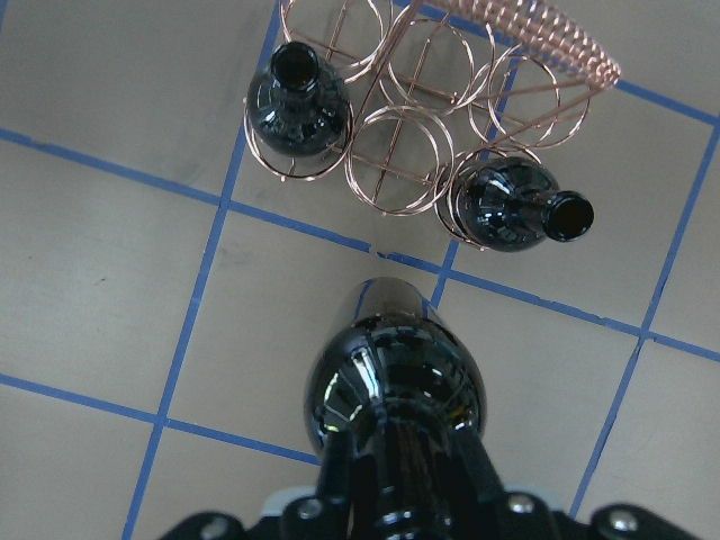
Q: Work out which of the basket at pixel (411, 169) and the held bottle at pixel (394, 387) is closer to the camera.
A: the held bottle
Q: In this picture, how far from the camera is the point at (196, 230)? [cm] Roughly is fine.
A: 52 cm
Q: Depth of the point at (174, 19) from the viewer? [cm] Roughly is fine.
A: 49 cm
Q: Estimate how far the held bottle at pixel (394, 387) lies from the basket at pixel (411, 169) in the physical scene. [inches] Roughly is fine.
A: 15 in
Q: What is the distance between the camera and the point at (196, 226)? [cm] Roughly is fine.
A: 52 cm
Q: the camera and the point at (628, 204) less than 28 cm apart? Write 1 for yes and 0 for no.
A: 0
